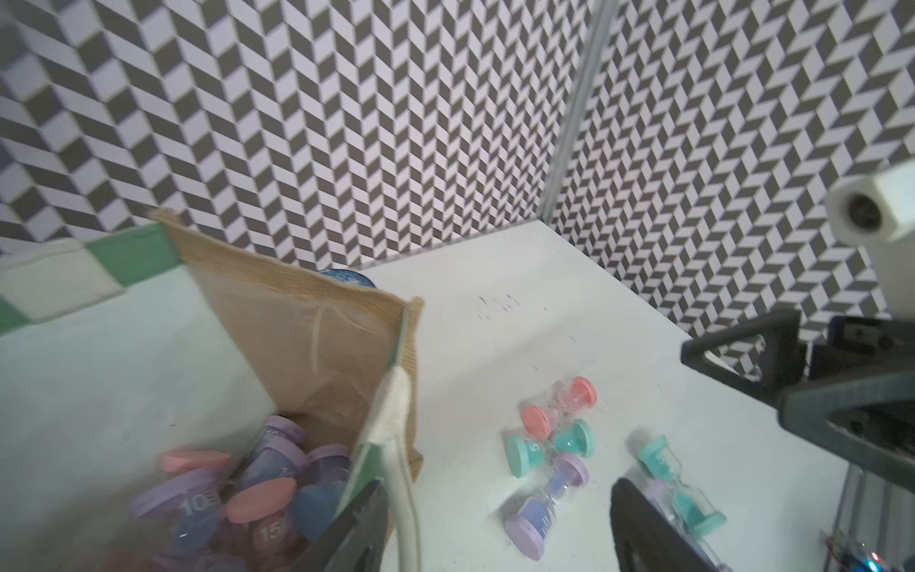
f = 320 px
Up or down, going by the wrist camera, to point the end effector at the lilac cap at [147, 503]? Answer: Down
You're trying to reach the lilac cap at [147, 503]. Move left or right? Answer: Left
How far must the jaws travel forward to reach the level of the lilac cap at [147, 503] (inches)? Answer: 2.5 inches
